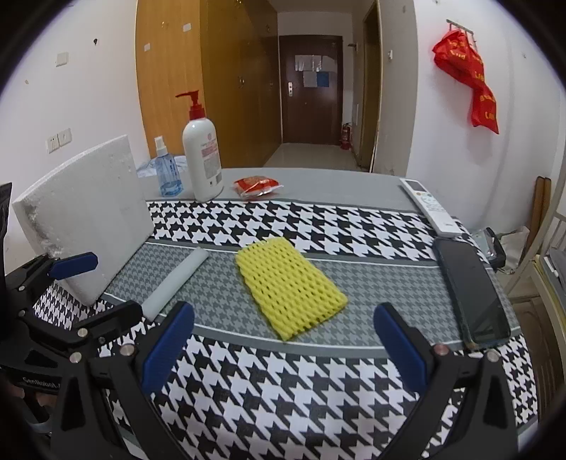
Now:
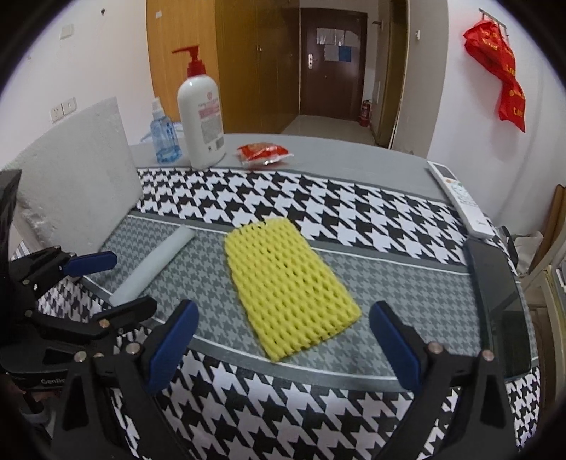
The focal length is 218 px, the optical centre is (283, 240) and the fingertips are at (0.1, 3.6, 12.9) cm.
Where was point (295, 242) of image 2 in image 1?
[291, 253]
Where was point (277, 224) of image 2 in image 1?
[276, 241]
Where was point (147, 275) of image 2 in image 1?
[171, 288]
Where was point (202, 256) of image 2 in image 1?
[218, 271]
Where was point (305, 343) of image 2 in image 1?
[307, 323]
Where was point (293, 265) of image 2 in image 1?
[292, 269]
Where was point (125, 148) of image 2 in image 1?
[137, 185]
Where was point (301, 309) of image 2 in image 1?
[301, 299]
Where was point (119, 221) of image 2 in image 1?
[137, 248]
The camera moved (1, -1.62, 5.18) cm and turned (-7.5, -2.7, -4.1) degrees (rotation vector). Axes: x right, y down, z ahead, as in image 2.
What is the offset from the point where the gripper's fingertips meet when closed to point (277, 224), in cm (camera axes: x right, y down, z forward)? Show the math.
Match in image 1: (276, 241)
Lens distortion: too large to triangulate
Estimated depth ~ 19.0 cm
Right of the camera = (x - centre x) * depth / focal length = (277 - 283) * 19.0 / 218 = -0.5 cm
Down from the camera = (y - centre y) * depth / focal length = (224 - 240) * 19.0 / 218 = -1.4 cm
Offset = (right, down, depth) - fingertips = (-0.5, -1.4, 19.0) - (0.1, 3.6, 12.9) = (-0.6, -5.0, 6.1) cm
If I closed now, would that point be between the fingertips? no
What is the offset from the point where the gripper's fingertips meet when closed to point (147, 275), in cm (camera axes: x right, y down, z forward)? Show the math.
Match in image 1: (171, 288)
Lens distortion: too large to triangulate
Estimated depth ~ 16.2 cm
Right of the camera ~ -11.9 cm
Down from the camera ~ 3.0 cm
Offset = (right, down, depth) - fingertips = (-11.9, 3.0, 16.2) - (0.1, 3.6, 12.9) = (-12.0, -0.6, 3.3) cm
If I closed now, would that point be between the fingertips? no
